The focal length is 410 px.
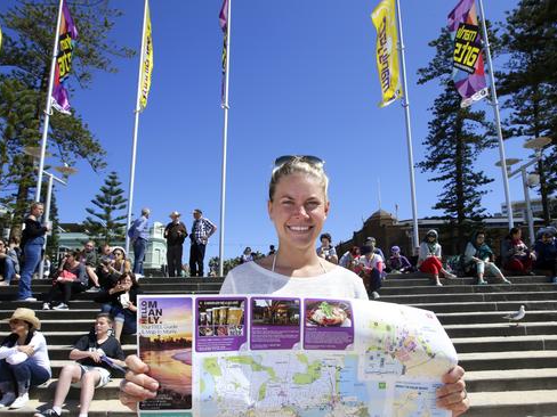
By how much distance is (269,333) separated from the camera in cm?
129

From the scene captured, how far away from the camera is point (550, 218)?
26.9m

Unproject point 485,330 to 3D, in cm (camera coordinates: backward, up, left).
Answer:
(-749, -230, -389)

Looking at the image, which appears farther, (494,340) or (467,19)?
(467,19)

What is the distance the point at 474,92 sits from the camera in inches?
501

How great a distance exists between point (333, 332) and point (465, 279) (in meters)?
10.0

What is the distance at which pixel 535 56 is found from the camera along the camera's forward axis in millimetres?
22518

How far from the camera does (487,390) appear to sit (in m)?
5.56

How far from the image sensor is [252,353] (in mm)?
1274

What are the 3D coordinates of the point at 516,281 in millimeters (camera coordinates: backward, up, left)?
(-9947, -1840, -5949)

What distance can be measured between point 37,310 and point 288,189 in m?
8.57

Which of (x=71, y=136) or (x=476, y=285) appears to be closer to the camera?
(x=476, y=285)

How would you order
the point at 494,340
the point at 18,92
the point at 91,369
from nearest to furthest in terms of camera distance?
the point at 91,369, the point at 494,340, the point at 18,92

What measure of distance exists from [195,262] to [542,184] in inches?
928

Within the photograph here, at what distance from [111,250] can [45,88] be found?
61.7 ft

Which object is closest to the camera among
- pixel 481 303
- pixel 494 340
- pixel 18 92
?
pixel 494 340

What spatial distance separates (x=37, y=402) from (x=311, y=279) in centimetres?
567

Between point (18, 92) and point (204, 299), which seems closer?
point (204, 299)

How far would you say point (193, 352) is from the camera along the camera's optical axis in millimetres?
1256

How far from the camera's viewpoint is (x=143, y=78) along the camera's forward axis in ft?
44.8

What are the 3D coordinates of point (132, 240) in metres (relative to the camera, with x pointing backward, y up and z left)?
(-11.62, -0.91, 4.06)

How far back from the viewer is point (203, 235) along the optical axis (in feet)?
39.1

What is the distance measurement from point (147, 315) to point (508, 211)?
1432 cm
